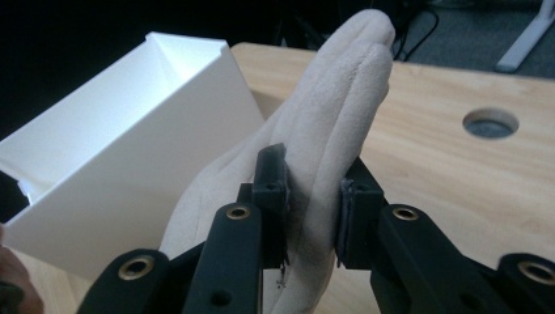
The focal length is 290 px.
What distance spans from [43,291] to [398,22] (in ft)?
5.664

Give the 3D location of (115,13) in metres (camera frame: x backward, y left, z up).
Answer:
(-0.814, 0.465, 0.413)

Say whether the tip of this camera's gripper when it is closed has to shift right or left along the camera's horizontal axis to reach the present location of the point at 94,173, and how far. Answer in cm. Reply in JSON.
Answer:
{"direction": "left", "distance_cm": 18.1}

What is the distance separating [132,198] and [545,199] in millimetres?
390

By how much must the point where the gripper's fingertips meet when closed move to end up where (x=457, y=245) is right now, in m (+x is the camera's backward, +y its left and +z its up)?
(-0.131, -0.147, -0.070)

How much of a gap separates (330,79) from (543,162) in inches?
11.63

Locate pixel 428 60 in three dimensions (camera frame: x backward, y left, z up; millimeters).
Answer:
(-1373, -736, 466)

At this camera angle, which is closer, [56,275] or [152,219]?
[152,219]

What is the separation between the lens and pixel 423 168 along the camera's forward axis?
303 millimetres

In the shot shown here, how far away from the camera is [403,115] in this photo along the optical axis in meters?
0.361

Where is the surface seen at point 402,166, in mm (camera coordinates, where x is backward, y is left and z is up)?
(-312, -138, -11)

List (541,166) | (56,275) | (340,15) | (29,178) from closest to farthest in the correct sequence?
1. (541,166)
2. (56,275)
3. (29,178)
4. (340,15)

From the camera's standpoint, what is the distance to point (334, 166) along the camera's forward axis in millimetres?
86

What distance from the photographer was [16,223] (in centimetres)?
23.7

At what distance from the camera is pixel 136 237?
32.1 cm

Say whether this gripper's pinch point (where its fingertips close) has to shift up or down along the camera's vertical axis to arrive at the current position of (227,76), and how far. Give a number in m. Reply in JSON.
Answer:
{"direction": "up", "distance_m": 0.100}

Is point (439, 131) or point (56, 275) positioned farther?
point (56, 275)

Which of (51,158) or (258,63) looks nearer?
(51,158)

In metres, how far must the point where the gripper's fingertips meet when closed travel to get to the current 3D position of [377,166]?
0.235

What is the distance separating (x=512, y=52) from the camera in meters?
1.180

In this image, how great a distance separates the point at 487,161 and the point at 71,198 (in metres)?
0.403

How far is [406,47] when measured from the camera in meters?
1.499

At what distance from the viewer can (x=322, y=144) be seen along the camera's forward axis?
0.087m

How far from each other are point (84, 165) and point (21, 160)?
21.7 cm

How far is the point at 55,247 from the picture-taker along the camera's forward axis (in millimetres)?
265

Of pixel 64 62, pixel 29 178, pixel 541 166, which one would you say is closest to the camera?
pixel 541 166

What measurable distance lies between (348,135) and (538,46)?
1.622 meters
